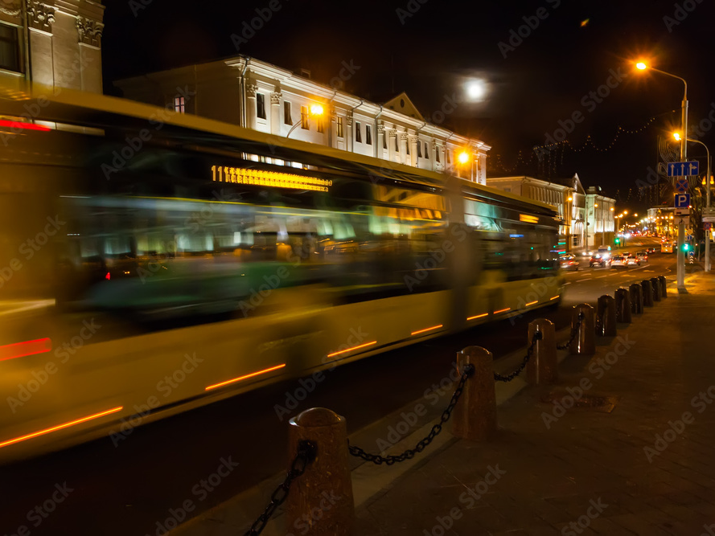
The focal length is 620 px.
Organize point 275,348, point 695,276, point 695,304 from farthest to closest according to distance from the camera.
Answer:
point 695,276 → point 695,304 → point 275,348

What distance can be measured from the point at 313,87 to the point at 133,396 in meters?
38.1

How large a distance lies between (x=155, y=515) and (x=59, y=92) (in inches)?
139

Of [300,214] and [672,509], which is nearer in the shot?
[672,509]

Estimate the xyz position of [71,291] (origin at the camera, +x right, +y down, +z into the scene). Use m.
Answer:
(-2.30, 0.19, 4.96)

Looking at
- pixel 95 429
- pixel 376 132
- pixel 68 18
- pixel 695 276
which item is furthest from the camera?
pixel 376 132

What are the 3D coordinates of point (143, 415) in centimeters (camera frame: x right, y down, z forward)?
(-194, 134, 560)

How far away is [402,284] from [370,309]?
3.08ft

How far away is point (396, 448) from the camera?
568 cm

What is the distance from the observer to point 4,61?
75.8ft

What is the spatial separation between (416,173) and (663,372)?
4846mm

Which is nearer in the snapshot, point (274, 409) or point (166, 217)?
point (166, 217)

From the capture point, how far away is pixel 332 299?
797 cm

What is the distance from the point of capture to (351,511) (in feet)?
13.0

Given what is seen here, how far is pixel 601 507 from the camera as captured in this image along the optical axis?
4.46 m

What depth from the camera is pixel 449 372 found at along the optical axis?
32.3ft

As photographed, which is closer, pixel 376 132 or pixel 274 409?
pixel 274 409

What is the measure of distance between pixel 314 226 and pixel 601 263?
52.9 m

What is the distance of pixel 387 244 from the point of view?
912 cm

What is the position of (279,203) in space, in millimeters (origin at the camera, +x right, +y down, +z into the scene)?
(-904, -746, 7132)

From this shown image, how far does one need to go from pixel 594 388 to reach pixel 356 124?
40499 millimetres

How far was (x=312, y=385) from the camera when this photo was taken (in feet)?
28.8

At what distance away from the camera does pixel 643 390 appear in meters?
7.97
